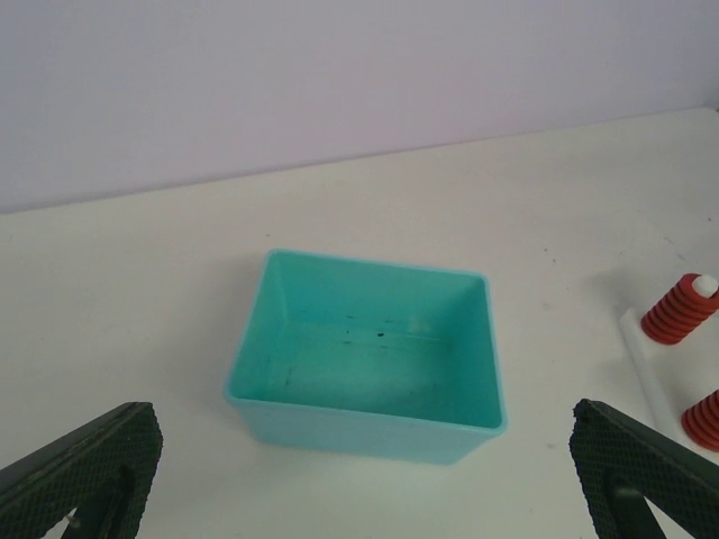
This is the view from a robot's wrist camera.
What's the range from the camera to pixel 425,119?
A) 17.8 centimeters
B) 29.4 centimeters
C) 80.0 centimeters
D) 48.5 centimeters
D

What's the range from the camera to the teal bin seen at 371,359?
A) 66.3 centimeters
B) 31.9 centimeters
B

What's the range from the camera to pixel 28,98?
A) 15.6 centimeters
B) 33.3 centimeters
B

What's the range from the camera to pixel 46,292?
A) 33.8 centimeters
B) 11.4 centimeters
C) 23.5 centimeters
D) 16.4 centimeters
A

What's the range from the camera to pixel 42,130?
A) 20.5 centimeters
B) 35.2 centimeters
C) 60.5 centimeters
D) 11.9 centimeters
B

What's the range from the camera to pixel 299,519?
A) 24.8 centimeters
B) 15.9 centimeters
A

